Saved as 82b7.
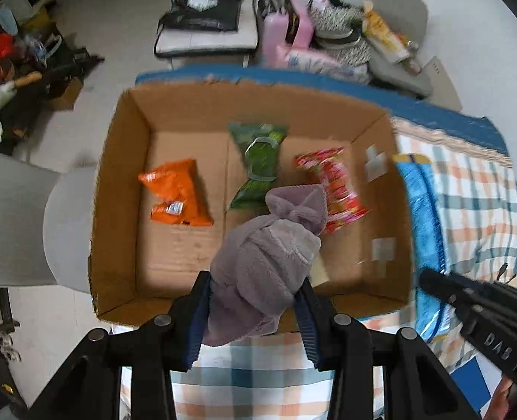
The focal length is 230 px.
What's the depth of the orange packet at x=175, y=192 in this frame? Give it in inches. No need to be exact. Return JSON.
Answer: {"result_in": 10}
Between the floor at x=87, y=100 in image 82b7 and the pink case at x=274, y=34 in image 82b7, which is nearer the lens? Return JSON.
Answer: {"result": "pink case"}
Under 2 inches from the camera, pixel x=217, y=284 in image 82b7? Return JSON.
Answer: {"result": false}
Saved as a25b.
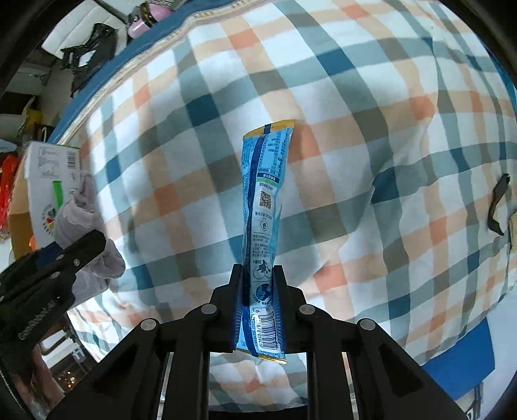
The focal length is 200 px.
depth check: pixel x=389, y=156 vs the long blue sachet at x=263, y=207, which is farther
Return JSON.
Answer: {"result": "pixel x=389, y=156"}
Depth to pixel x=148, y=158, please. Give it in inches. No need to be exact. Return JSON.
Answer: {"result_in": 7}
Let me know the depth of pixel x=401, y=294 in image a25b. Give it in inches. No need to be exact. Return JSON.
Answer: {"result_in": 6}
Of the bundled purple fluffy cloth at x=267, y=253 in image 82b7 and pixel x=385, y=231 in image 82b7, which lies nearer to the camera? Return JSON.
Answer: {"result": "bundled purple fluffy cloth at x=267, y=253 in image 82b7"}
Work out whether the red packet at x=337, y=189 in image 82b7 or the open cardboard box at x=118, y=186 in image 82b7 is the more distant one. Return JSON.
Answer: {"result": "red packet"}
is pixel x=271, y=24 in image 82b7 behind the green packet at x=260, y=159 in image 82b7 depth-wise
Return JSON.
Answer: {"result": true}
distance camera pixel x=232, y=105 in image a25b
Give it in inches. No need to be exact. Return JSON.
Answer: {"result_in": 6}
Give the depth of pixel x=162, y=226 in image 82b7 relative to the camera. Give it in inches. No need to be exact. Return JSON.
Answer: {"result_in": 11}
